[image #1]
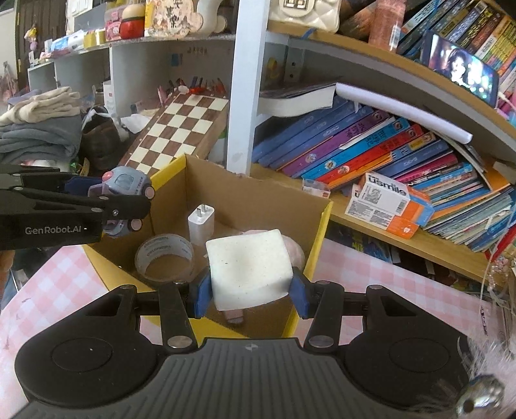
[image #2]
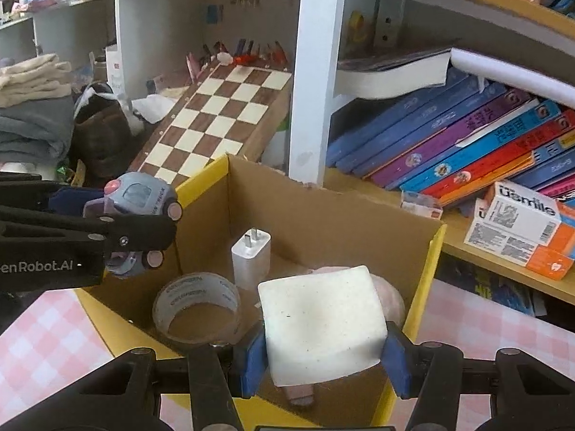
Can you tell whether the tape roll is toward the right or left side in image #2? left
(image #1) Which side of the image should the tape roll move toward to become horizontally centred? right
